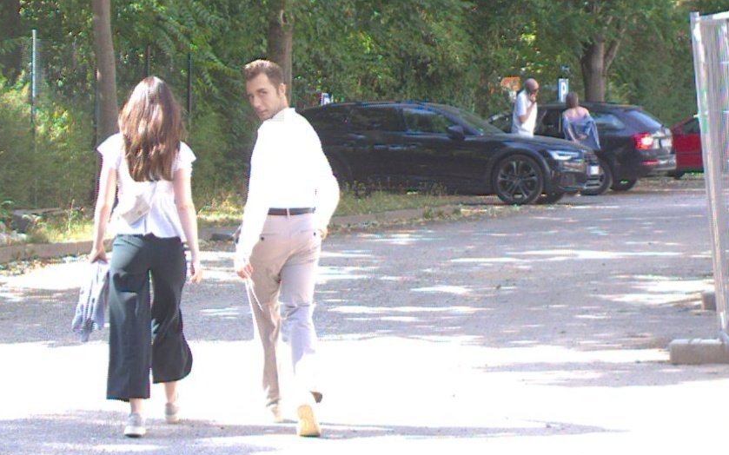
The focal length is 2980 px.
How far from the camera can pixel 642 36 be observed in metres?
59.3

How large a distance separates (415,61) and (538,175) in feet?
27.2

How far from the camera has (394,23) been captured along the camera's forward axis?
155 ft

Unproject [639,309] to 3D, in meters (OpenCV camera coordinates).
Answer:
(1.92, 0.57, 20.88)

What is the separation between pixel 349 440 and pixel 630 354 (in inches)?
175

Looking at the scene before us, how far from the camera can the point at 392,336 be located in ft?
63.5

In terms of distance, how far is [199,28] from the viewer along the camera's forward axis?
134 feet

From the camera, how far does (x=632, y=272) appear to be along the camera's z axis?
24.4 m

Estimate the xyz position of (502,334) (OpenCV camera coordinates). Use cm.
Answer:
(90, 69, 1938)

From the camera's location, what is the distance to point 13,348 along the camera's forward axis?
18366 millimetres

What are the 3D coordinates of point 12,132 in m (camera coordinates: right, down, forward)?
(-3.58, -0.96, 30.27)

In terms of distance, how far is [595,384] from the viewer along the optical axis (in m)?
16.4

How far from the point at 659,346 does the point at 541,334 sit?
1.06 metres

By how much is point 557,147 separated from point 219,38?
198 inches

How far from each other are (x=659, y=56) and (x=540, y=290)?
42405 mm

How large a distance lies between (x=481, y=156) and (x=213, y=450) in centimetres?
2906

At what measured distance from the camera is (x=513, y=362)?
1754cm

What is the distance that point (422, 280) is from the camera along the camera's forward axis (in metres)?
23.6
